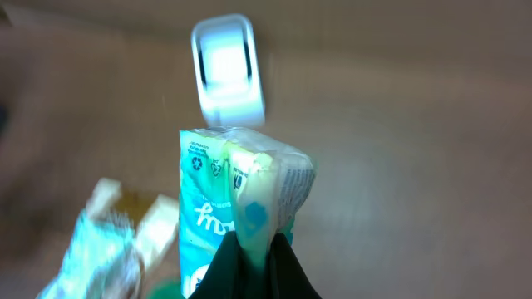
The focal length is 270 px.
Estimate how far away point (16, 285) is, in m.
0.41
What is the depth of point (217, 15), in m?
0.43
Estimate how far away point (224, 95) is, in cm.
38.7
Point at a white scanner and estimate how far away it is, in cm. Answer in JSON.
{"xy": [228, 71], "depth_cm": 38.8}
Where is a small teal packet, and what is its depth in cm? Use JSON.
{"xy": [218, 207], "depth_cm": 10.3}
